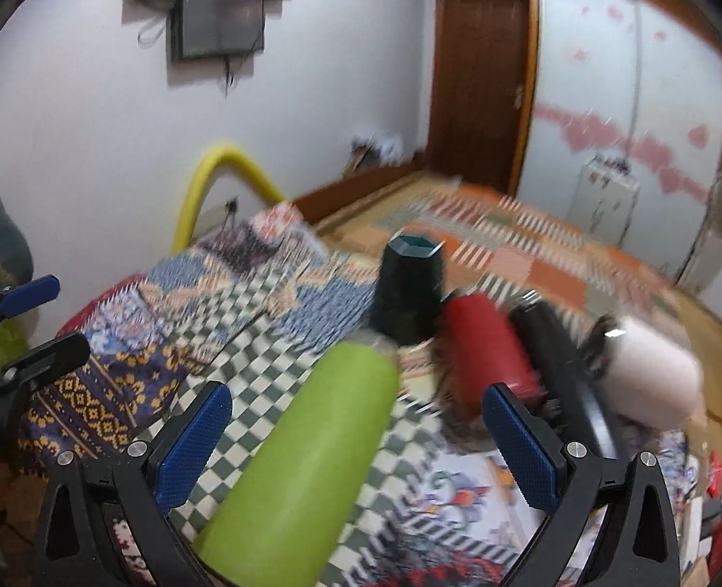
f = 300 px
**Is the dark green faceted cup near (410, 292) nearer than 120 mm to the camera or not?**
No.

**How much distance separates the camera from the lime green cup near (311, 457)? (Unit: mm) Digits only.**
125

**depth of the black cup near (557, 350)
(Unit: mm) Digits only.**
186

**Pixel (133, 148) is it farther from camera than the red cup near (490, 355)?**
Yes.

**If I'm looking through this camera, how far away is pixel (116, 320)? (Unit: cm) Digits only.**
32.1

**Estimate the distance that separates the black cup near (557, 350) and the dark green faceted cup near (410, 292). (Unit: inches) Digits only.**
5.1

